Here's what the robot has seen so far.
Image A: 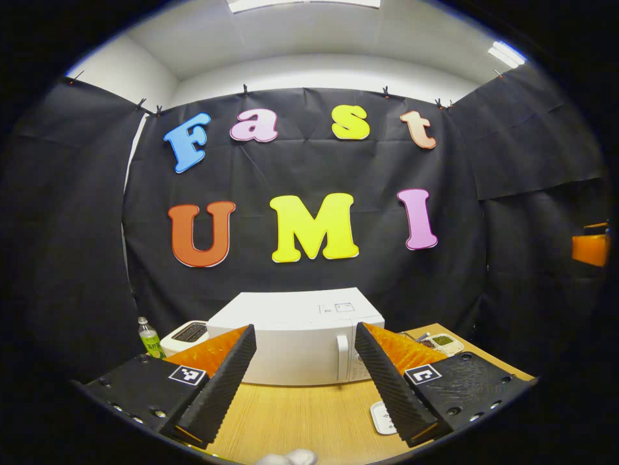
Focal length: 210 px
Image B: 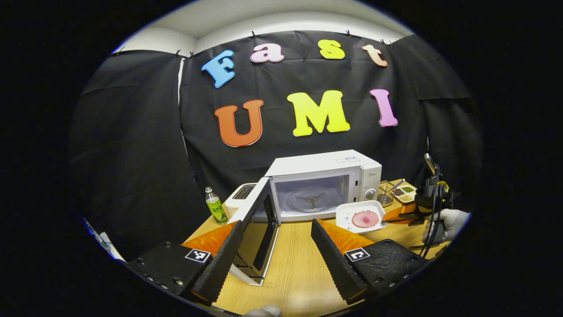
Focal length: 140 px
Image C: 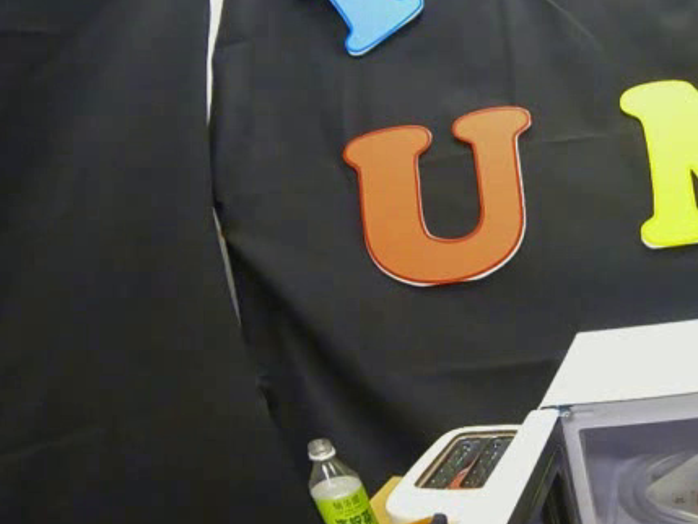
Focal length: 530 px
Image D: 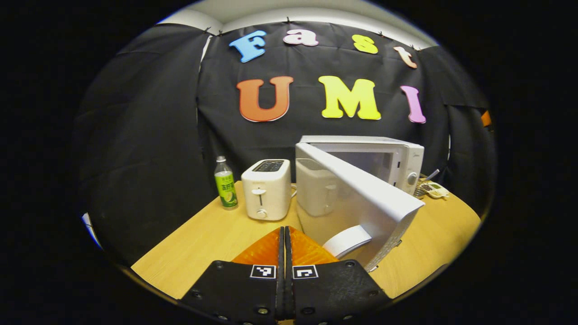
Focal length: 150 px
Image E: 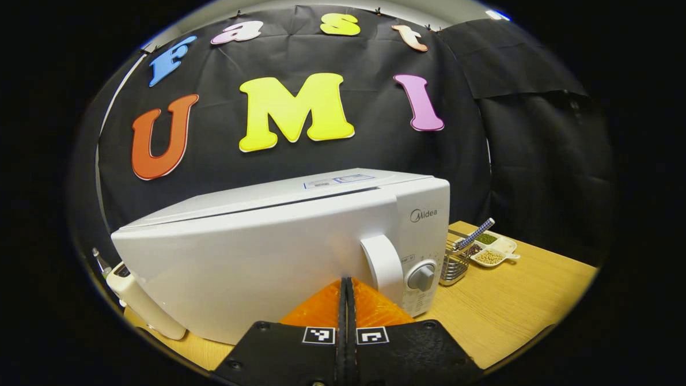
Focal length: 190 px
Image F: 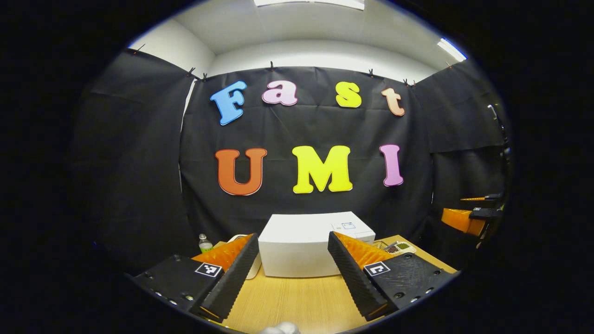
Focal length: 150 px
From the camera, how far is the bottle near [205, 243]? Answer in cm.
around 42.2 cm
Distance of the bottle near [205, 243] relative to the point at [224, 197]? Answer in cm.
around 35.2 cm
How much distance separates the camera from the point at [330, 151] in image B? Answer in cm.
around 76.6 cm
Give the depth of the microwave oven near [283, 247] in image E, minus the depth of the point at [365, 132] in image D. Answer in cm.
-55.3 cm
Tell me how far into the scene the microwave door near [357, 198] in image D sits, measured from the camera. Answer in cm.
around 11.7 cm
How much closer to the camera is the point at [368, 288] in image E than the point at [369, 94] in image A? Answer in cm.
73.7 cm
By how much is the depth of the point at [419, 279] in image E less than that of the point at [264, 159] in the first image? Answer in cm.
61.6 cm
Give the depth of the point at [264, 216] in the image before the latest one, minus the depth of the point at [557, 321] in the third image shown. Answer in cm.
-58.0 cm
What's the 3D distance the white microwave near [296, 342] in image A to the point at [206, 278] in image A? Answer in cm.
around 51.2 cm
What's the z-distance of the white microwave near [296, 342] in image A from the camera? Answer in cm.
around 36.4 cm
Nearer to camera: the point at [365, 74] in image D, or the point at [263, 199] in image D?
the point at [263, 199] in image D
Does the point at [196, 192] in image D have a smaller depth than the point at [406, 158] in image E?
no
